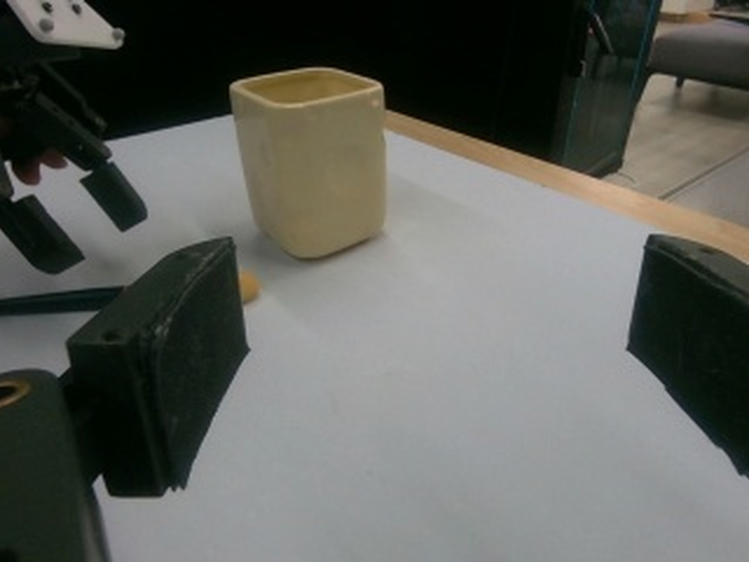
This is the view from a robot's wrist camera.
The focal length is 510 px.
Input: Let's figure out how wide the cup near (310,160) is. Answer in inches.
Output: 3.8 inches
Input: How long do you think the cup near (310,160) is? Answer in inches.
Output: 5.4 inches
Input: I'm wondering how far the brush handle near (24,303) is from the cup near (310,160). Answer in inches.
Output: 7.7 inches
Input: Tell me the distance from the viewpoint to the brush handle near (24,303). Answer in inches.
Output: 12.1 inches
